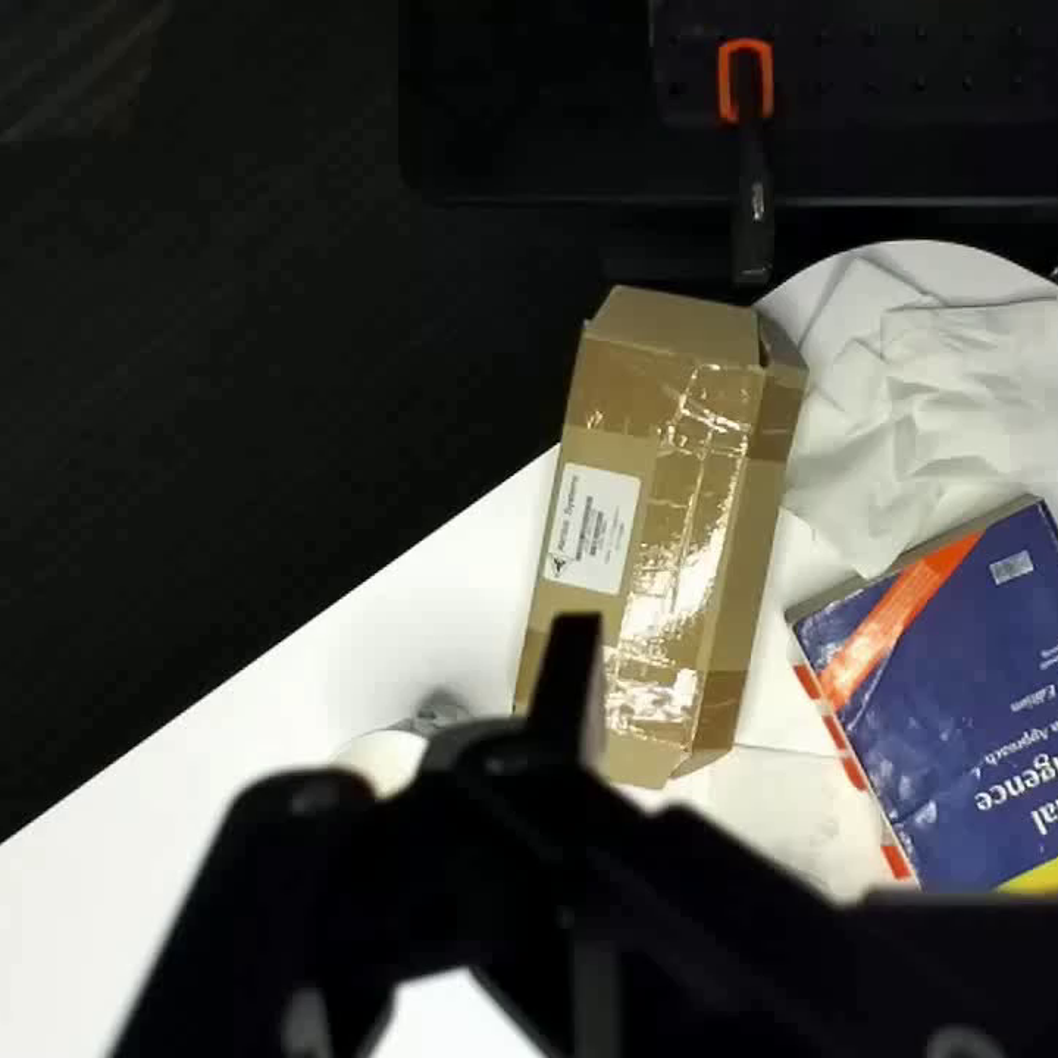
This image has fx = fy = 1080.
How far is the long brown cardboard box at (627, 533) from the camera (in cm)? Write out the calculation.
True span ≈ 14.6 cm
Endpoints: (546, 517), (767, 561)
Span in the image = √((767 − 546)² + (561 − 517)²) = 225 px
Distance = focal length × true span / span in the image = 1080 × 14.6 / 225 = 70.1 cm
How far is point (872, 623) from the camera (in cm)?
70.0
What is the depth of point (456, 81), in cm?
67.4
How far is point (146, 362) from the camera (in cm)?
150.0
